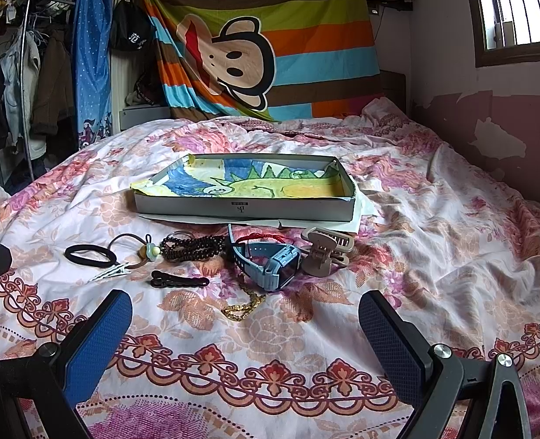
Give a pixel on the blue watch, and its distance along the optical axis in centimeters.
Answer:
[276,265], 26.1 centimeters

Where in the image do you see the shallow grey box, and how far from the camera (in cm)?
(241, 210), 38.4 cm

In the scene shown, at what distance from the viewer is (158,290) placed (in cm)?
23.8

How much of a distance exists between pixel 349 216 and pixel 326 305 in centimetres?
17.5

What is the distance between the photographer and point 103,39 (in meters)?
0.971

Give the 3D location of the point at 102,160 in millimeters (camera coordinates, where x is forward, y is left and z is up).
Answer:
(550, 404, 143)

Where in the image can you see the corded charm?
(149, 252)

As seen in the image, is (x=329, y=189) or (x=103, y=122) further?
(x=103, y=122)

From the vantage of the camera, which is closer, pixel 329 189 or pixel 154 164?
pixel 329 189

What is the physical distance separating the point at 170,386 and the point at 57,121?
4.392 feet

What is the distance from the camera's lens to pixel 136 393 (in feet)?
0.419

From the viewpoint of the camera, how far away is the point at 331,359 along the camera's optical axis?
18.2 centimetres

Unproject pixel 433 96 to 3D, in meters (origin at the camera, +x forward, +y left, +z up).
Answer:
(1.321, -1.045, 0.751)

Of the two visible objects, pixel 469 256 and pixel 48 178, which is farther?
pixel 48 178

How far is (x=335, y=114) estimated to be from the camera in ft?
5.415

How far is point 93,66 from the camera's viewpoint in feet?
3.267

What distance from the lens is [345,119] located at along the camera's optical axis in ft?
4.997

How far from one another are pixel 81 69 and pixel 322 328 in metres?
1.464

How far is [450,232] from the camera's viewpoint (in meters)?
0.350

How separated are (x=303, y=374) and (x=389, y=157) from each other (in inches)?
35.71

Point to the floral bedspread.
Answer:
(438,252)
